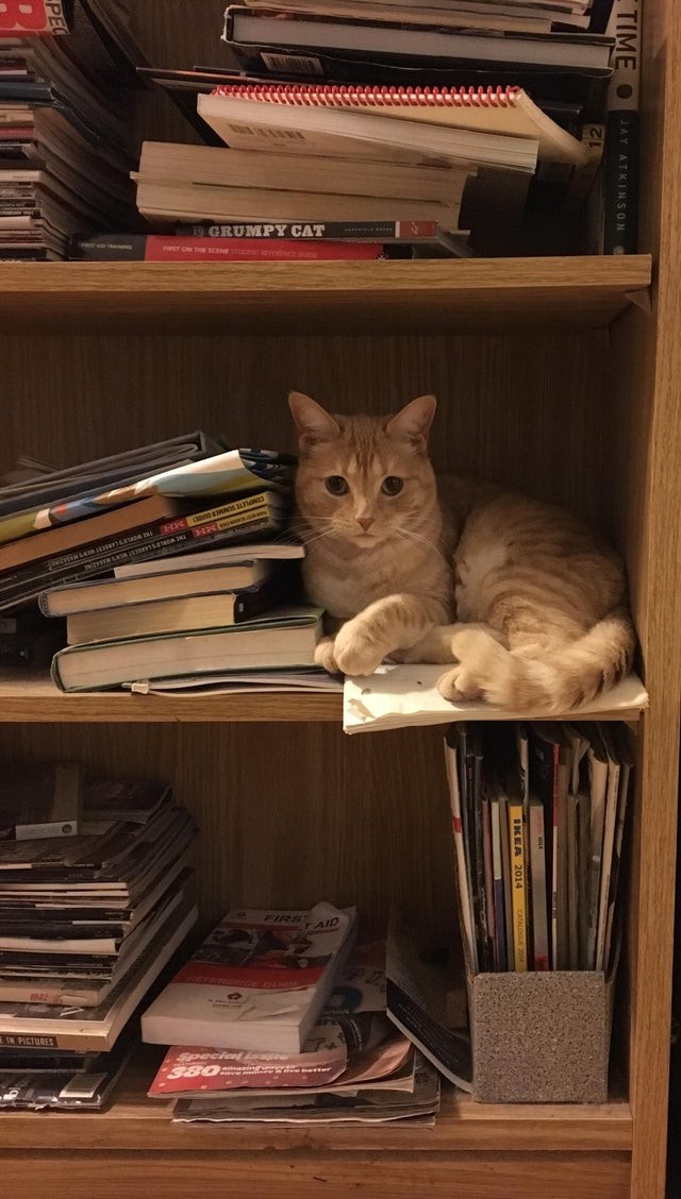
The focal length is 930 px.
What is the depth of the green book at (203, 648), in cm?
94.4
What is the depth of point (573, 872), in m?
0.968
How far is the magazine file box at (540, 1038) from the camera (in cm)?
95.7
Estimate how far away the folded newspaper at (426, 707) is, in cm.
86.1
